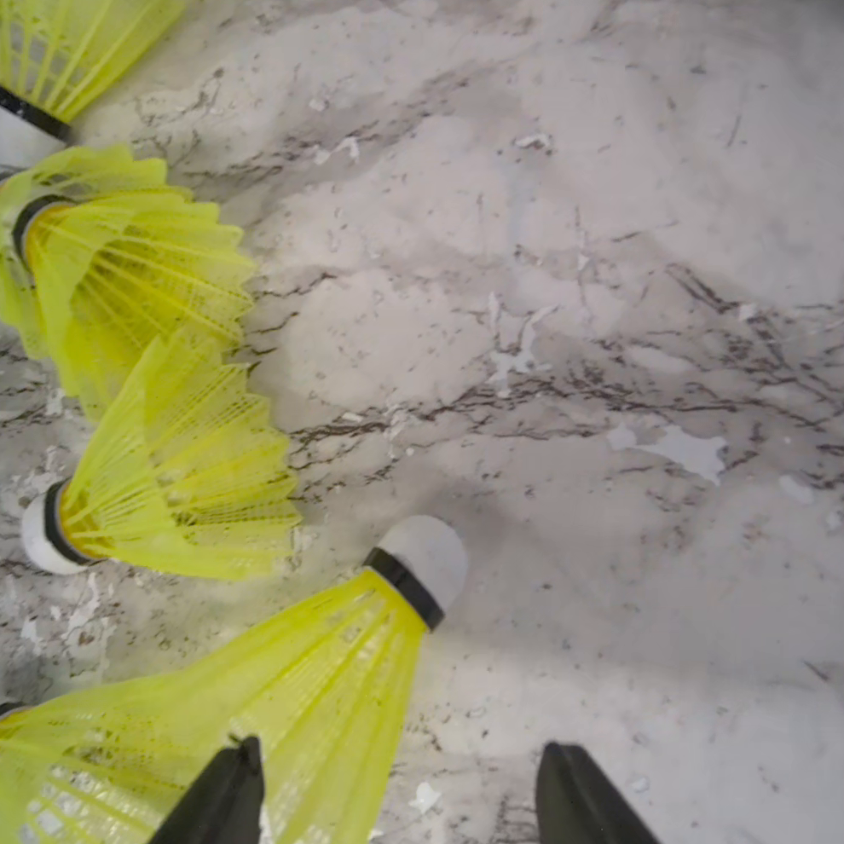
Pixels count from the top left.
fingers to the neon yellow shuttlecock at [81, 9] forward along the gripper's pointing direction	16.4 centimetres
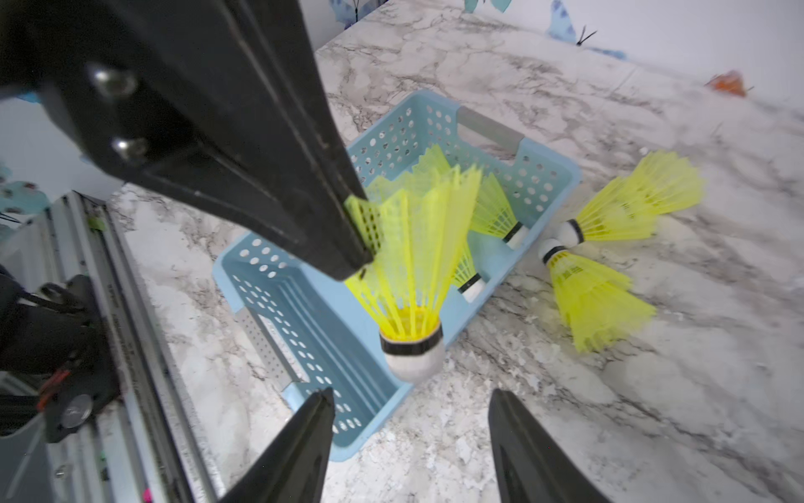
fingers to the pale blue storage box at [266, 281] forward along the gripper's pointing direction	20.7 centimetres
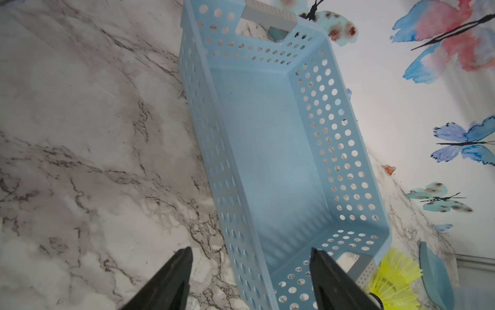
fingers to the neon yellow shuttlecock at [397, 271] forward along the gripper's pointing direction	13.5 centimetres
